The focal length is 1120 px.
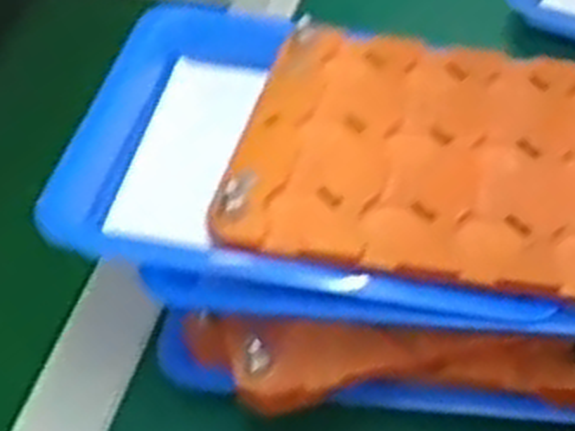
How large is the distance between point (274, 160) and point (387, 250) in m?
0.072

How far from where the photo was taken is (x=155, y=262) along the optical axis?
47.2 cm

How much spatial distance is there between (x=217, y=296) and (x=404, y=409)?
9.4cm

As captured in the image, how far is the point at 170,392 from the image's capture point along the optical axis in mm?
511

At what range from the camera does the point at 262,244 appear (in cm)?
45.7

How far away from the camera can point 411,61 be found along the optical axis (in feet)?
1.777

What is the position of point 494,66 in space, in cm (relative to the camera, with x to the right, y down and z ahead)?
(10.0, -7.2, 53.2)

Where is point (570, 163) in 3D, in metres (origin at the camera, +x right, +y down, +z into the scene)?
(0.127, -0.023, 0.490)

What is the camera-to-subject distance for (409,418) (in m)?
0.486

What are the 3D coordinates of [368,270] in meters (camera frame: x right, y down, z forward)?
(0.032, 0.022, 0.449)

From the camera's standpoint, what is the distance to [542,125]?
0.505m

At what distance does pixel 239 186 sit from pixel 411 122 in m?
0.090

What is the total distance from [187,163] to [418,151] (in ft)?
0.430

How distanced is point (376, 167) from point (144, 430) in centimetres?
15.1

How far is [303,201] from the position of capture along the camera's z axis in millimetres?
475

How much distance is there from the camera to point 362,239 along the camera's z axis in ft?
1.496

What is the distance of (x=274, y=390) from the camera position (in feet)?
1.521

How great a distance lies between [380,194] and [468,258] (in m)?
0.049
